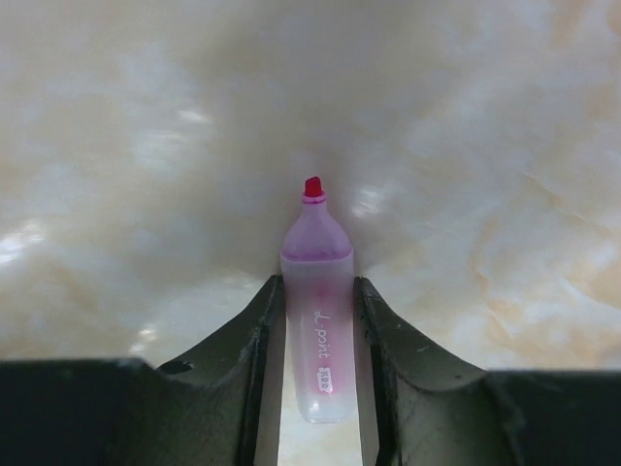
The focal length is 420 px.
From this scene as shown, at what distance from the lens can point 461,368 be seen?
0.074 meters

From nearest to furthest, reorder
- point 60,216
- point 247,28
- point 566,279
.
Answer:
point 247,28
point 60,216
point 566,279

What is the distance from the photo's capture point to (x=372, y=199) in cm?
14.1

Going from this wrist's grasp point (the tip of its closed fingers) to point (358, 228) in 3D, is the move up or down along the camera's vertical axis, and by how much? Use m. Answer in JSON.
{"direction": "up", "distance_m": 0.021}

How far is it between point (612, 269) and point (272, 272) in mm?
135

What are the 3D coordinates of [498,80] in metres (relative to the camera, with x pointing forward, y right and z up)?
(0.126, 0.057, 0.047)

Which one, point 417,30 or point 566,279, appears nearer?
point 417,30

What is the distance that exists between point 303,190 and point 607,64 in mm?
102

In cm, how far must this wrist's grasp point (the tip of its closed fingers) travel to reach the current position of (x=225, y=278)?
3.4

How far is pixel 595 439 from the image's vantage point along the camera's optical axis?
30 mm

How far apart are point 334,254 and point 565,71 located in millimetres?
91

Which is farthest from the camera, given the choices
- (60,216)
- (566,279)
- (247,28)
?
(566,279)

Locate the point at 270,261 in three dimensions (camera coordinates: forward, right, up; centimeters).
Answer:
(14.9, -1.4, -1.0)

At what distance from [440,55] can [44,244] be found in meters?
0.139

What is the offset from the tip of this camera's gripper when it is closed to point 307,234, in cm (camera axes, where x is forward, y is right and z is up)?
(-1.7, -0.5, 1.9)

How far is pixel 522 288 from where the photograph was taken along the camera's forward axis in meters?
0.163

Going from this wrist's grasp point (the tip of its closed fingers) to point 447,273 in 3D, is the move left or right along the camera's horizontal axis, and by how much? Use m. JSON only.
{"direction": "right", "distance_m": 0.048}

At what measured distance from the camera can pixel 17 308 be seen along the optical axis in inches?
5.92

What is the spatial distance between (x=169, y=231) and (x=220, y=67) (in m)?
0.056

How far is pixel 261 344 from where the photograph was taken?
0.290 feet

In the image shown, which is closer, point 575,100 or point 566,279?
point 575,100

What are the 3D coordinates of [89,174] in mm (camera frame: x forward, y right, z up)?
(130, -68, 18)

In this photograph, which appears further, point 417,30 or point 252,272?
point 252,272

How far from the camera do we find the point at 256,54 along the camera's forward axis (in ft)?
0.388

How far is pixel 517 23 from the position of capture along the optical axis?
119 mm

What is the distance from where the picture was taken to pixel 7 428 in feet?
0.105
